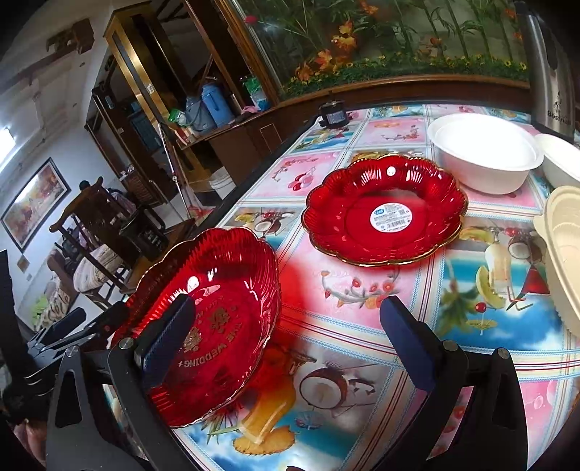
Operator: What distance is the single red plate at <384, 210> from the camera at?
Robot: 21.3 centimetres
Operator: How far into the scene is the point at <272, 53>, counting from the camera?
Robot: 103.4 centimetres
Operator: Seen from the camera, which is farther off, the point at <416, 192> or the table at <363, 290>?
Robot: The point at <416, 192>
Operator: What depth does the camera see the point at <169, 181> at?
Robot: 330.2 centimetres
